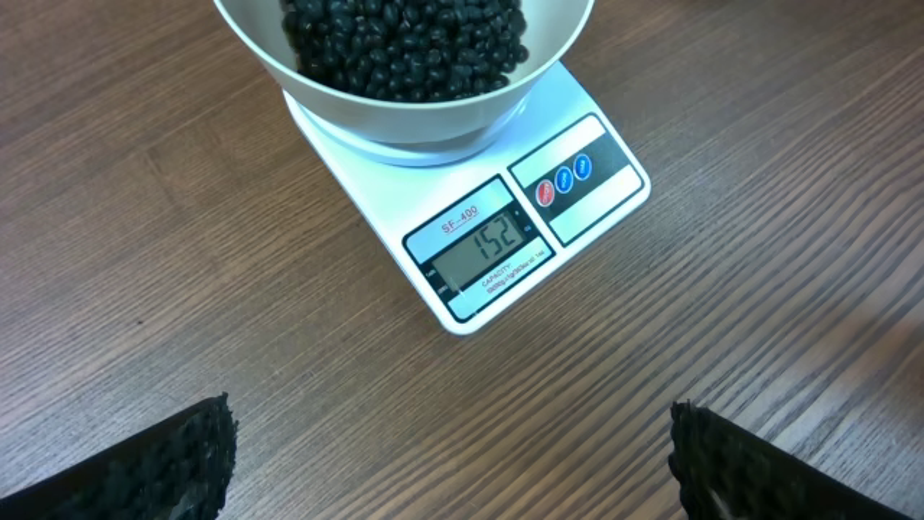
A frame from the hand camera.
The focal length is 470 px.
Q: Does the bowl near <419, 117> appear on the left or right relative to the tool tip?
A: Left
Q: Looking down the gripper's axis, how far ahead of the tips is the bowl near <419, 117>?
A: 11.2 centimetres
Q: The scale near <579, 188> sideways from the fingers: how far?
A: 6.6 centimetres right
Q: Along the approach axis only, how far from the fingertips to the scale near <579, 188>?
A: 18.9 centimetres
